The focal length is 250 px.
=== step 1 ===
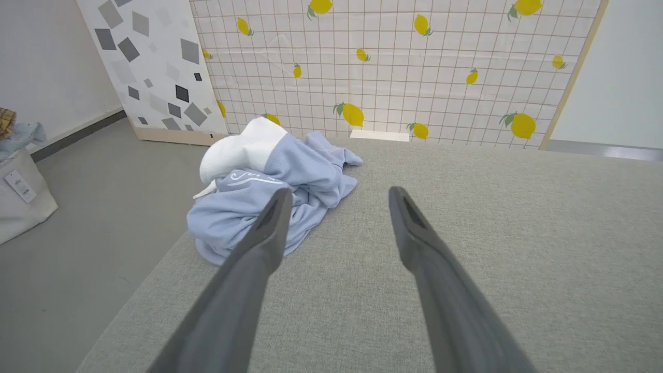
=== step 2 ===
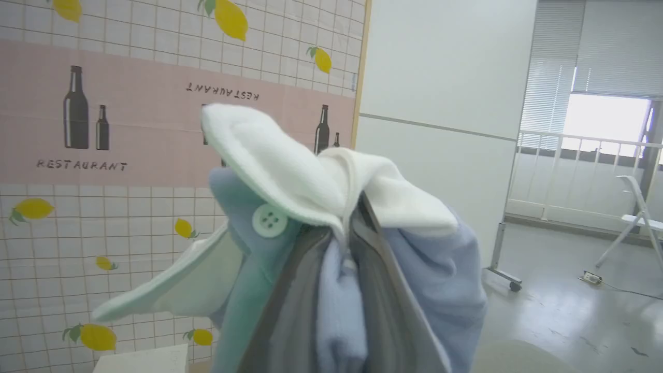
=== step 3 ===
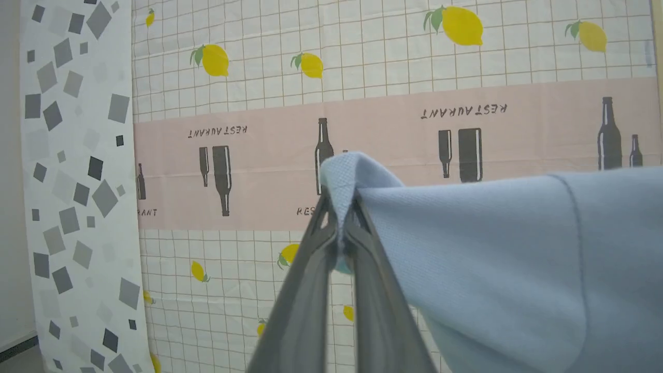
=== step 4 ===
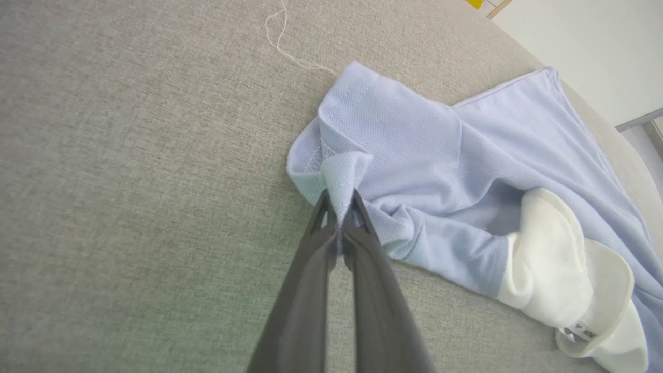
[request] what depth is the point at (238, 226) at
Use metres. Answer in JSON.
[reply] {"value_m": 0.128}
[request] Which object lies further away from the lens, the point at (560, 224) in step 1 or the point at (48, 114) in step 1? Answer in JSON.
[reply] {"value": "point at (48, 114) in step 1"}
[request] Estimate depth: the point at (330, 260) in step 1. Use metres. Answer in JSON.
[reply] {"value_m": 0.256}
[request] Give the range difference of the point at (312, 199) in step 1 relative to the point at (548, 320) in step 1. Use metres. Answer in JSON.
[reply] {"value_m": 0.103}
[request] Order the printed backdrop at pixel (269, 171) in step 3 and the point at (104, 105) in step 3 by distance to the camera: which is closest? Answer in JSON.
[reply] {"value": "printed backdrop at pixel (269, 171) in step 3"}
